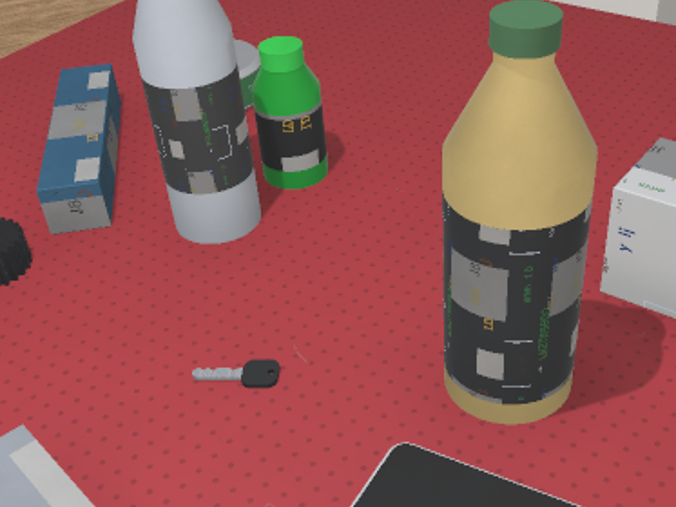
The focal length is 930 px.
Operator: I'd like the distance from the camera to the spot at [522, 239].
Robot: Approximately 41.2 cm
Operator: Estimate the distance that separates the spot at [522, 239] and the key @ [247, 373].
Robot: Approximately 19.1 cm
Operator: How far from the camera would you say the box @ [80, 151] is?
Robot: Approximately 67.5 cm
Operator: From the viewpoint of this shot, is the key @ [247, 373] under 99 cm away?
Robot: Yes
